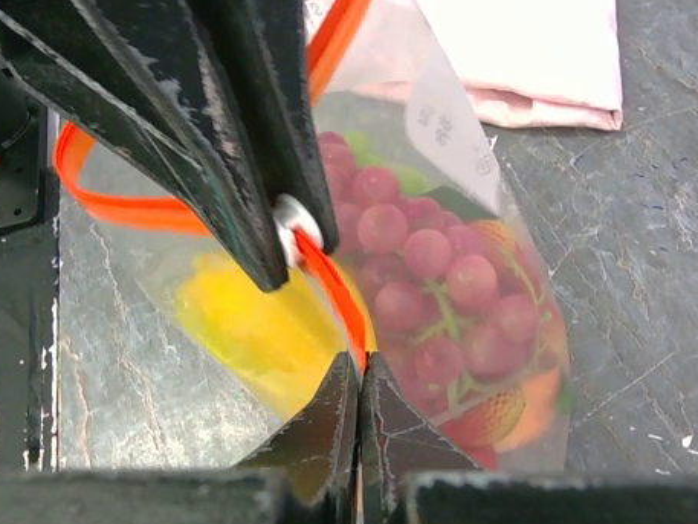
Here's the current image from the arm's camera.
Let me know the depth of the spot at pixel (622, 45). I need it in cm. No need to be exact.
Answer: 47 cm
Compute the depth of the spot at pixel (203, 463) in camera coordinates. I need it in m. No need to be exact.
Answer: 0.35 m
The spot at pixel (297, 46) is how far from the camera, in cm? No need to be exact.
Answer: 11 cm
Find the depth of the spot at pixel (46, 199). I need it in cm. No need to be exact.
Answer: 46 cm
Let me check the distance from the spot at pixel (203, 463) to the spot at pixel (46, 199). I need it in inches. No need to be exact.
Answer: 10 in
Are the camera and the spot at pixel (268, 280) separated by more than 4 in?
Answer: Yes
